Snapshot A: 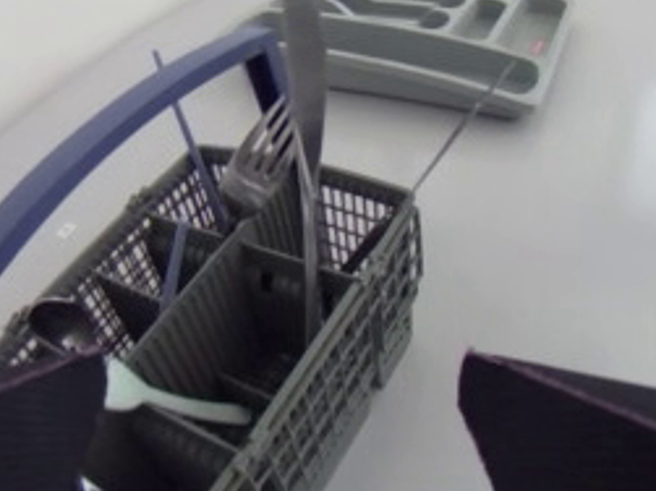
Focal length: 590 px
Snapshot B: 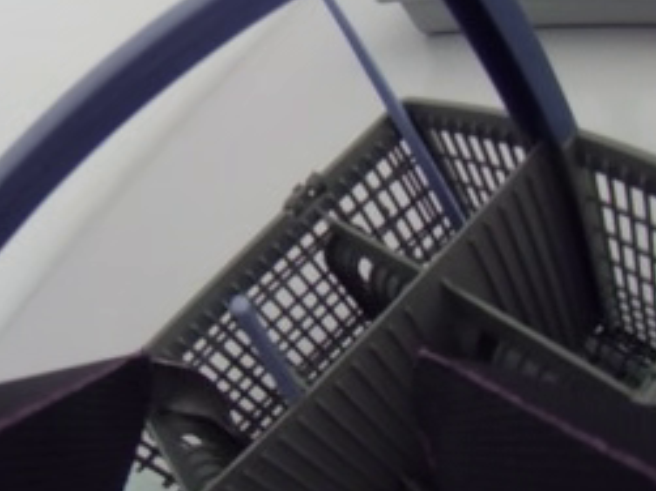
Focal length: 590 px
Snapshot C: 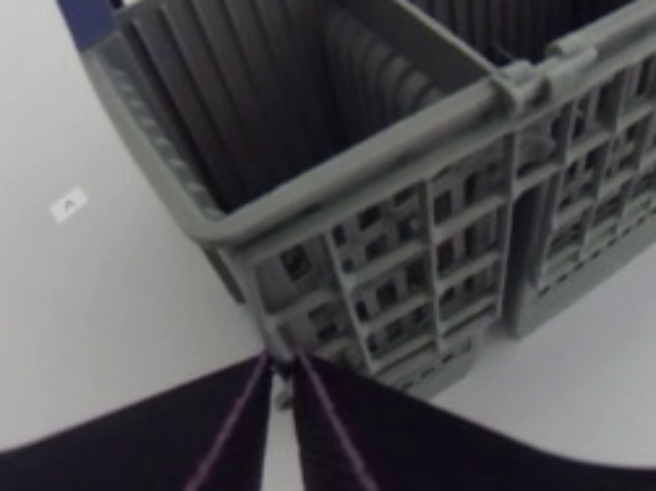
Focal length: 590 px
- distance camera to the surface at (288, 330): 4.1 inches
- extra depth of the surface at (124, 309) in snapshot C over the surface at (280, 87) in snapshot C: 2.7 inches
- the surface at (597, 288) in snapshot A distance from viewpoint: 15.3 inches
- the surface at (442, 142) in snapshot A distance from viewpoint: 20.9 inches
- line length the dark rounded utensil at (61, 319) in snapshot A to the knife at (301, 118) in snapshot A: 6.2 inches
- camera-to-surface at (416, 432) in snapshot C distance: 2.5 inches
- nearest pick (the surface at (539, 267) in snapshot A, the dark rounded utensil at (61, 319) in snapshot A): the dark rounded utensil at (61, 319) in snapshot A
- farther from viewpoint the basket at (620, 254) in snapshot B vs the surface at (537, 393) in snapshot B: the basket at (620, 254) in snapshot B
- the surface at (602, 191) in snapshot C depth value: 5.2 inches
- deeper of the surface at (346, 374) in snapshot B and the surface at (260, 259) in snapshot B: the surface at (260, 259) in snapshot B
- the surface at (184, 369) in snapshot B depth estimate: 7.9 inches
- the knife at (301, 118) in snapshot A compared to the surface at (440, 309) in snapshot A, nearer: the knife at (301, 118) in snapshot A
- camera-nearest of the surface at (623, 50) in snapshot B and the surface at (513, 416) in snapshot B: the surface at (513, 416) in snapshot B
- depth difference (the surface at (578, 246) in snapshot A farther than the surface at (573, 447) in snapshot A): 13.7 inches
